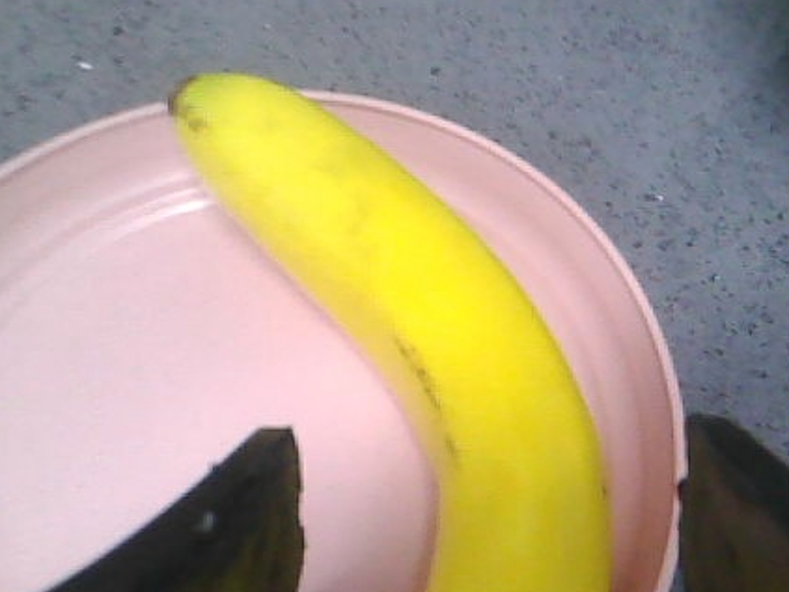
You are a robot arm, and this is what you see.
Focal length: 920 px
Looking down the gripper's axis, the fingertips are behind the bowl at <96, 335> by 118 millimeters.
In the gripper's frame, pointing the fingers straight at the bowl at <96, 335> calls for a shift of 98 millimeters to the left and 26 millimeters down.
